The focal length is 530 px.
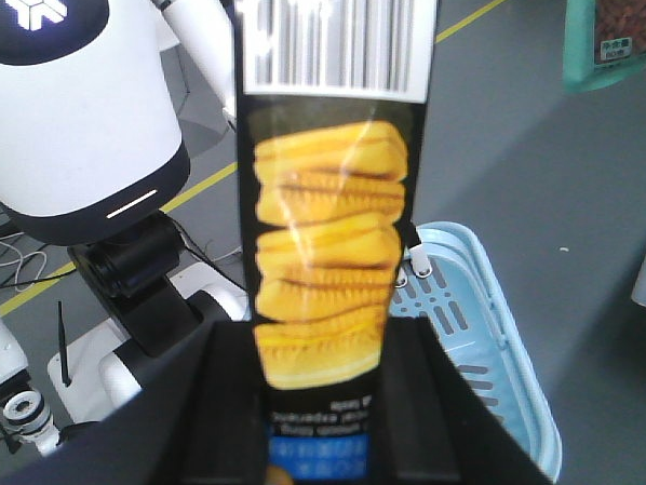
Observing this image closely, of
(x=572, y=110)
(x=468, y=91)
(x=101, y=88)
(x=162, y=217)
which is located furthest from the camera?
(x=468, y=91)

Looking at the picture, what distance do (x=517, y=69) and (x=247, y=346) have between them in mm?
2797

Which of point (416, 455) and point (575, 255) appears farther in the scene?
point (575, 255)

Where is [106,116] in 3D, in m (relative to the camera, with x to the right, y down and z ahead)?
(-0.270, -0.158, 0.654)

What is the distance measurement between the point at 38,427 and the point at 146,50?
0.632 m

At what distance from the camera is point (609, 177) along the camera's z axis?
1903mm

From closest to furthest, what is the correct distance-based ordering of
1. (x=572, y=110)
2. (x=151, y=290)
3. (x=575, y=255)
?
(x=151, y=290) → (x=575, y=255) → (x=572, y=110)

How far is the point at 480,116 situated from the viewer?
7.562 feet

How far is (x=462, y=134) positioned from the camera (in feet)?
7.285

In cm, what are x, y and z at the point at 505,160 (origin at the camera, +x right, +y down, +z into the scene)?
(69.8, -31.6, 204.7)

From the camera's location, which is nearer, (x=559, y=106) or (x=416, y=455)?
(x=416, y=455)

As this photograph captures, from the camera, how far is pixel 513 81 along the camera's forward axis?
2.492m

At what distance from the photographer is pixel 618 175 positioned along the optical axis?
1902mm

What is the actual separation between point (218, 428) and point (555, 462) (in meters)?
0.463

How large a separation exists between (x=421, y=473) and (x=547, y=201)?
1935 millimetres

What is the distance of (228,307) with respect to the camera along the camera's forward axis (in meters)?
1.102

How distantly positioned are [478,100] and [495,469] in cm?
251.5

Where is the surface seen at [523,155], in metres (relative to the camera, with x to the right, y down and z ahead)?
(0.774, -0.340, 2.063)

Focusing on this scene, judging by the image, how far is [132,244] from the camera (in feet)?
2.815

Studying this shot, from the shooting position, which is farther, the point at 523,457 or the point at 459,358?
the point at 459,358

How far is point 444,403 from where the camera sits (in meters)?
0.090

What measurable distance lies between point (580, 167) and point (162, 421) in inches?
83.91

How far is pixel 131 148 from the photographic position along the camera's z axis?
27.34 inches
